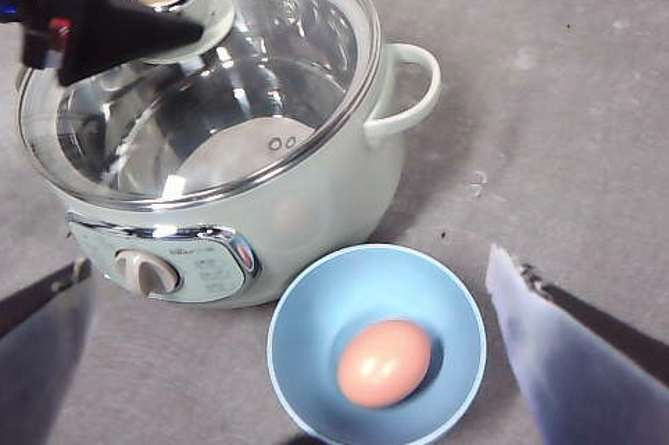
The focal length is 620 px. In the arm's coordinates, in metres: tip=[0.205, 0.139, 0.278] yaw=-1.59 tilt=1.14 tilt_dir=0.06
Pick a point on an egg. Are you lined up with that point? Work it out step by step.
Egg: pixel (383, 362)
Spot straight below the gripper: below the picture
Gap right in the picture ≈ 0.010 m
Gap up in the picture ≈ 0.087 m
Picture right, in the arm's axes = (cos(yaw), sin(yaw)) = (cos(-1.59), sin(-1.59)) = (-0.019, -1.000)
Picture up, in the arm's axes = (-sin(yaw), cos(yaw)) = (1.000, -0.019)
Move = gap right × picture right + gap up × picture up = 0.010 × (-0.019, -1.000) + 0.087 × (1.000, -0.019) = (0.087, -0.012) m
Goal = tip + move = (0.205, 0.139) + (0.087, -0.012) = (0.292, 0.127) m
Distance to move = √(0.087² + (-0.012)²) = 0.088 m
Lined up (within 0.02 m)? 0.088 ≥ 0.02, so no
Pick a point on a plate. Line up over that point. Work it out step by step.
Plate: pixel (301, 356)
Spot straight below the gripper: below the picture
Gap right in the picture ≈ -0.038 m
Gap up in the picture ≈ 0.100 m
Picture right, in the arm's axes = (cos(yaw), sin(yaw)) = (cos(-1.59), sin(-1.59)) = (-0.019, -1.000)
Picture up, in the arm's axes = (-sin(yaw), cos(yaw)) = (1.000, -0.019)
Move = gap right × picture right + gap up × picture up = -0.038 × (-0.019, -1.000) + 0.100 × (1.000, -0.019) = (0.101, 0.036) m
Goal = tip + move = (0.205, 0.139) + (0.101, 0.036) = (0.306, 0.175) m
Distance to move = √(0.101² + 0.036²) = 0.107 m
Lined up before moving (within 0.02 m)? 0.107 ≥ 0.02, so no
